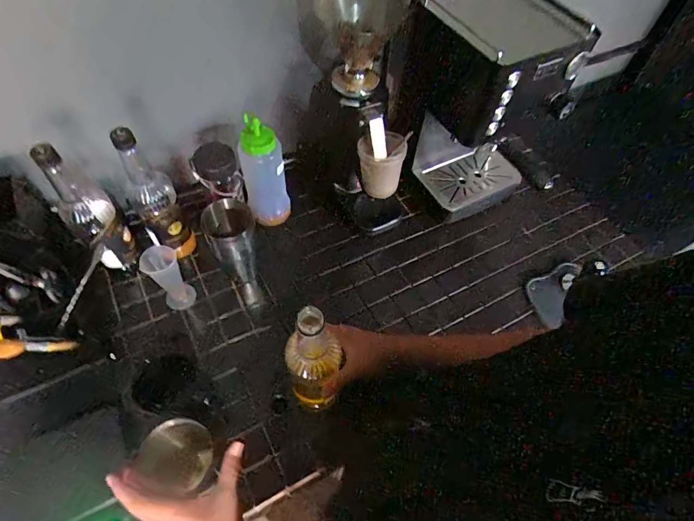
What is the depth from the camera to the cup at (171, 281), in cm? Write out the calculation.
Edges: (147, 248), (192, 305)
Actual size parallel to the image plane ~ 12.7 cm
Size in the image = sqrt((192 - 147)**2 + (305 - 248)**2) = 73 px
Focal length ~ 400 px
Depth = focal length * actual size / size in the image = 400 * 12.7 / 73 = 69.6 cm
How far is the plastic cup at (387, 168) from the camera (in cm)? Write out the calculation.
Edges: (385, 131), (385, 198)
Actual size parallel to the image plane ~ 12.5 cm
Size in the image = 198 - 131 = 67 px
Depth = focal length * actual size / size in the image = 400 * 12.5 / 67 = 74.6 cm
